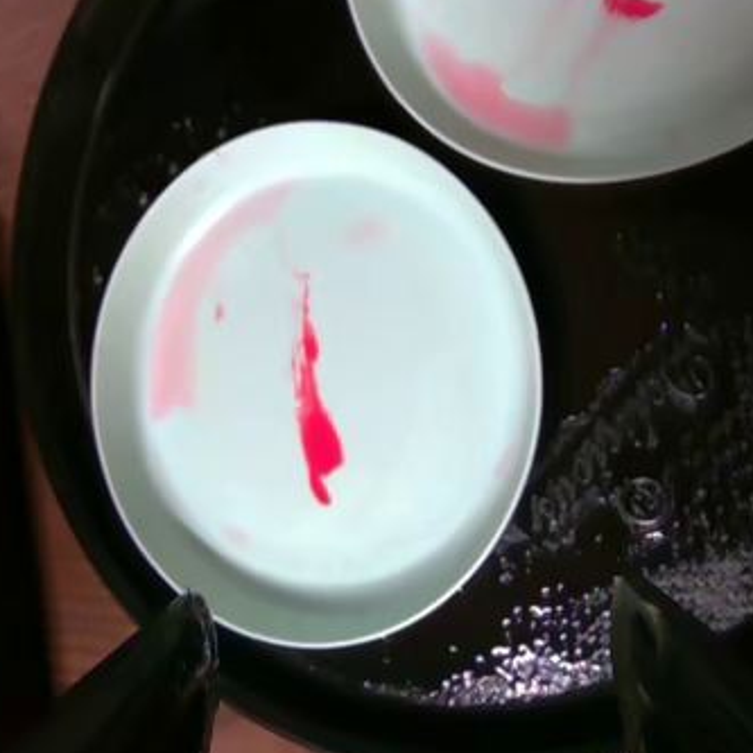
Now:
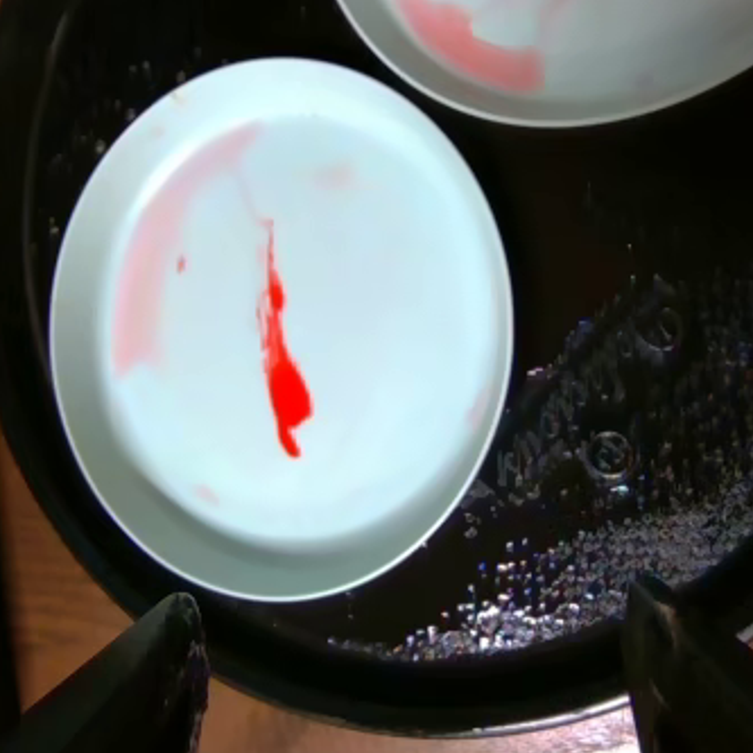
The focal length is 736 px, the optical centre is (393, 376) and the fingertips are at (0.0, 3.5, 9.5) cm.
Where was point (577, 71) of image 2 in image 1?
[607, 127]
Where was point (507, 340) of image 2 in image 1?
[536, 391]
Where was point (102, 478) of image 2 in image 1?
[137, 518]
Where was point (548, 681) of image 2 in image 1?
[585, 729]
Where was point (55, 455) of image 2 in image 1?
[93, 494]
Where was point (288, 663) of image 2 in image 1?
[324, 707]
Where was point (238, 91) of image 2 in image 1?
[274, 151]
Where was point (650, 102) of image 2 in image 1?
[681, 158]
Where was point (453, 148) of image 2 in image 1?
[480, 205]
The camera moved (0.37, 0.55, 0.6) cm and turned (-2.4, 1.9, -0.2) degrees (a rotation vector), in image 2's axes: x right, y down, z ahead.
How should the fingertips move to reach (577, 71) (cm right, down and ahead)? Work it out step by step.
Match in image 1: (607, 127)
Lens distortion: small, but there's too little parallax to triangulate reliably
Depth ≈ 21.9 cm
Right of the camera = (x − centre x) × depth / focal length = (577 − 393) × 21.9 / 736 = 5.5 cm
Down from the camera = (y − centre y) × depth / focal length = (71 − 376) × 21.9 / 736 = -9.1 cm
Offset = (right, down, depth) − fingertips = (5.5, -9.1, 21.9) − (0.0, 3.5, 9.5) = (5.5, -12.6, 12.4) cm
Between the fingers? no
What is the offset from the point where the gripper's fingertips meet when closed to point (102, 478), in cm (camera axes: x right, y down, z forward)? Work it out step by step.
Match in image 1: (137, 518)
Lens distortion: small
With the camera's turn undone = (137, 518) rotated by (2.4, -1.9, 0.2) degrees = (111, 487)
Shift in x = 111 − 102 = 9 px, too small to triangulate
Depth ≈ 28.6 cm
Right of the camera = (x − centre x) × depth / focal length = (102 − 393) × 28.6 / 736 = -11.3 cm
Down from the camera = (y − centre y) × depth / focal length = (478 − 376) × 28.6 / 736 = 4.0 cm
Offset = (right, down, depth) − fingertips = (-11.3, 4.0, 28.6) − (0.0, 3.5, 9.5) = (-11.3, 0.5, 19.1) cm
Between the fingers? no
